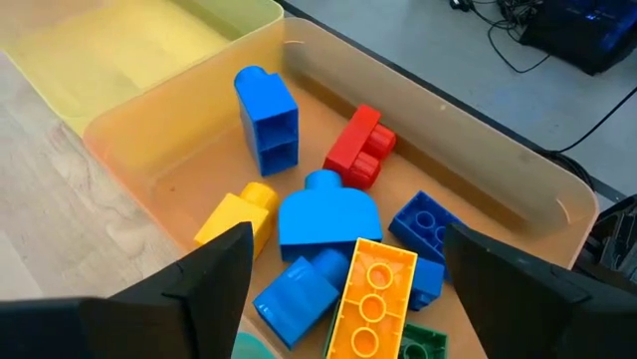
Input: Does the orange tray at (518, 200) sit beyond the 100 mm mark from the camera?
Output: yes
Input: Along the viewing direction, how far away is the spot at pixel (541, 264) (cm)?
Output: about 7.4 cm
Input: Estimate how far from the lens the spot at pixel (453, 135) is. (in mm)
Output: about 233 mm
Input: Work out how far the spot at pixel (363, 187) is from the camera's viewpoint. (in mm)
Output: about 241 mm
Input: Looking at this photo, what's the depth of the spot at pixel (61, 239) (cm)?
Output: about 22.0 cm
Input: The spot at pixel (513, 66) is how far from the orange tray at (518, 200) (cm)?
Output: about 186.3 cm
